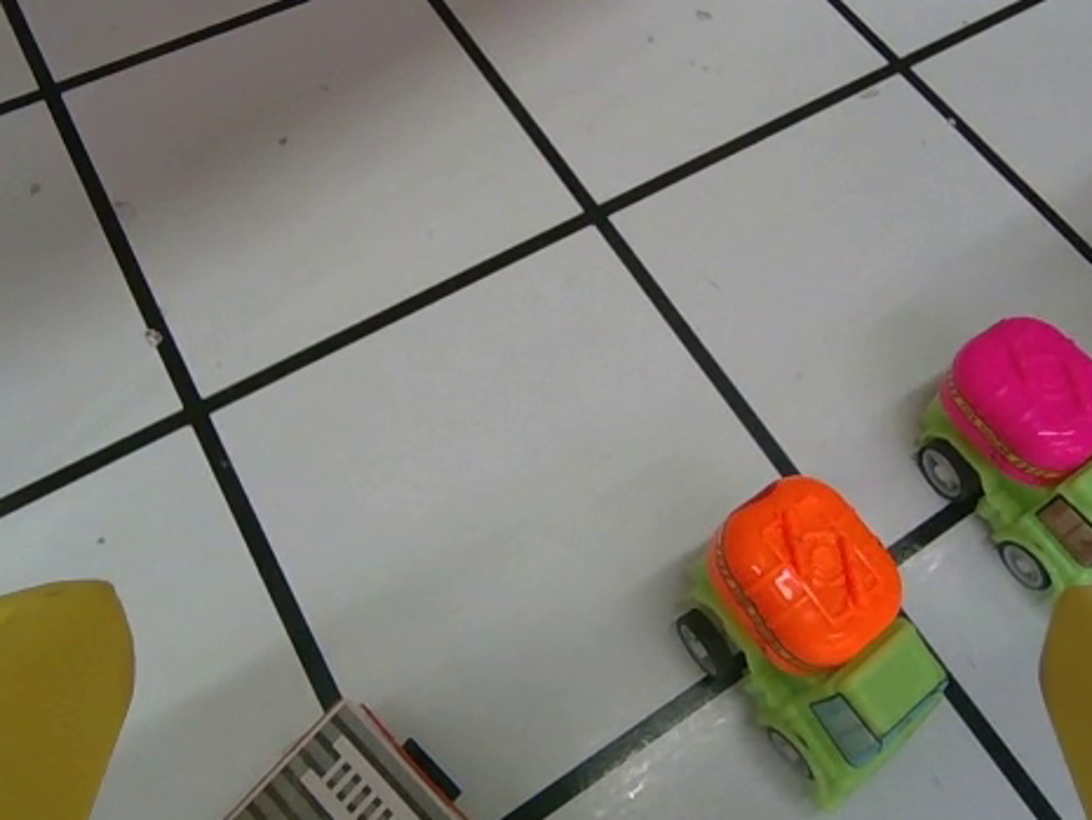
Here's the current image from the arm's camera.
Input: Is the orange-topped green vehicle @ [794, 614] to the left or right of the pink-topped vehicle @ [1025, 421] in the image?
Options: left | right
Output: left
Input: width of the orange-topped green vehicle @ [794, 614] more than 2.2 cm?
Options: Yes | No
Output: Yes
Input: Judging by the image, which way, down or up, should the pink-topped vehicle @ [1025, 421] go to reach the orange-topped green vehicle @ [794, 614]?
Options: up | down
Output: down
